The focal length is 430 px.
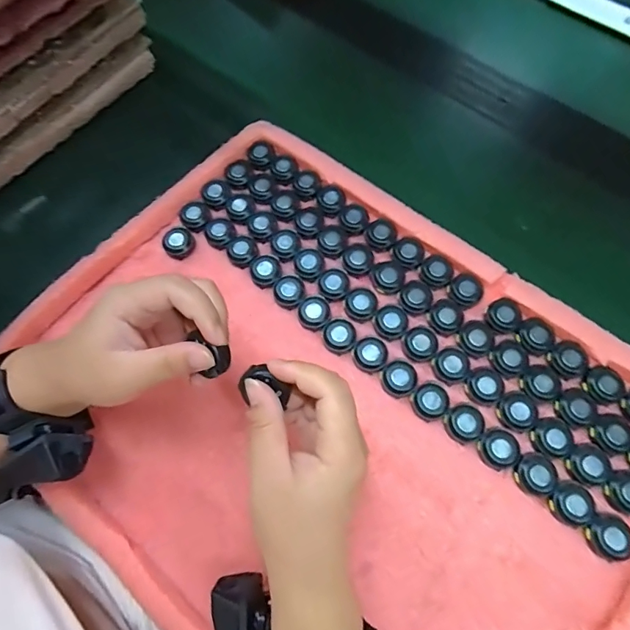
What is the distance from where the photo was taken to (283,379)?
0.243 m

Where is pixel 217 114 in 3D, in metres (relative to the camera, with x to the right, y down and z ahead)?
(-0.118, -0.243, 0.525)

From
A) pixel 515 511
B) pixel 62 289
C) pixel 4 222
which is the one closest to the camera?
pixel 515 511

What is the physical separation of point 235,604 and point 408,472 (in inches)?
6.00

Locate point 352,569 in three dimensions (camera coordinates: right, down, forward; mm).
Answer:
(27, 184, 313)

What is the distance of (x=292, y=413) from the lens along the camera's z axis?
28.3cm

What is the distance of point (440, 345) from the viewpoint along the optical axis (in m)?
0.369

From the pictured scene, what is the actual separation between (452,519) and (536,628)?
83 millimetres

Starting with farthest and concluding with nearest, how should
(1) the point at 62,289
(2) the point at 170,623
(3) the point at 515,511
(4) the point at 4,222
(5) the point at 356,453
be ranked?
(4) the point at 4,222 > (1) the point at 62,289 > (3) the point at 515,511 > (2) the point at 170,623 > (5) the point at 356,453

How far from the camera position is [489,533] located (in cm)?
31.9

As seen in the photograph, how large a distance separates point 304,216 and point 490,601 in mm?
340

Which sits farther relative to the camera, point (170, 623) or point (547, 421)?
point (547, 421)

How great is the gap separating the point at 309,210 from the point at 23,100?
31.1 cm

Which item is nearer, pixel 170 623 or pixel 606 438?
pixel 170 623

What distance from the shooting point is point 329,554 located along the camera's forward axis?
240 millimetres

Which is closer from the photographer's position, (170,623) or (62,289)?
(170,623)

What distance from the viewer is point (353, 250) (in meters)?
0.393

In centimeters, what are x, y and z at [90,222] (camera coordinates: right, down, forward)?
(-26.4, -10.8, 50.9)

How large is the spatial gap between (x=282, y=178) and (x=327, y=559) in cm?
33.4

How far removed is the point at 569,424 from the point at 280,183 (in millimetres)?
330

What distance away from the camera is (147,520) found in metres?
0.329

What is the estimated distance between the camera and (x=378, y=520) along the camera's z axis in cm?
32.4

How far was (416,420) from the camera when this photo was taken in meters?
0.347
